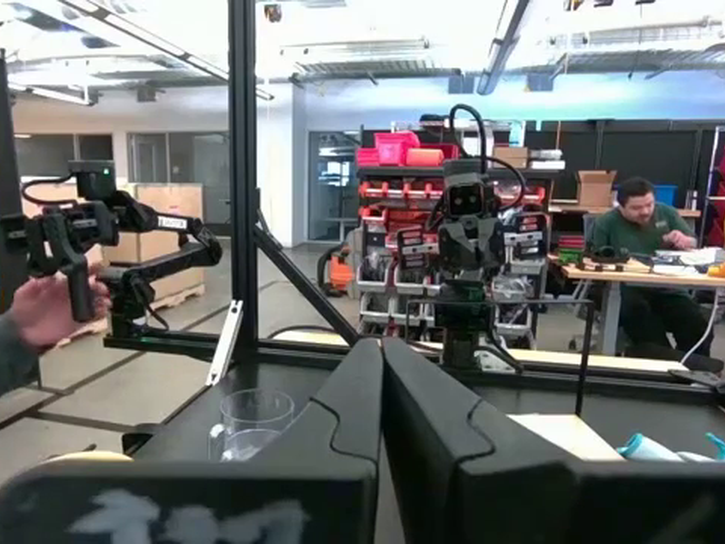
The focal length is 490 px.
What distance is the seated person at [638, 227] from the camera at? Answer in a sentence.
From the lens, the seated person at [638, 227] is about 260 centimeters away.

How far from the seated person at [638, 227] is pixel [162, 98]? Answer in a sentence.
The estimated distance from the seated person at [638, 227] to pixel [162, 98] is 427 centimeters.

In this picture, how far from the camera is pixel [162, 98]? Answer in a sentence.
The range from the camera to pixel [162, 98] is 474 centimeters.

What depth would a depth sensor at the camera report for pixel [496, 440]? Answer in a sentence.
From where the picture was taken, pixel [496, 440] is about 6 centimeters away.

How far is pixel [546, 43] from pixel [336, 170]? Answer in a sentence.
The distance of pixel [546, 43] from pixel [336, 170] is about 224 centimeters.

